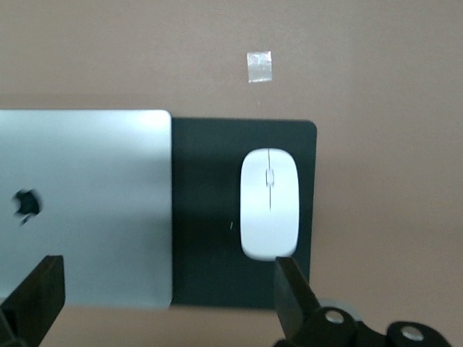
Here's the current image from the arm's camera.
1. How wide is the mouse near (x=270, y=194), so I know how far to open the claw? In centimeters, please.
It's about 5.9 centimeters across.
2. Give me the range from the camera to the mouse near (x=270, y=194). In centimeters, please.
Approximately 36.6 centimeters.
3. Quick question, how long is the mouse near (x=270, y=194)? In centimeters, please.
Best guess, 11.8 centimeters.
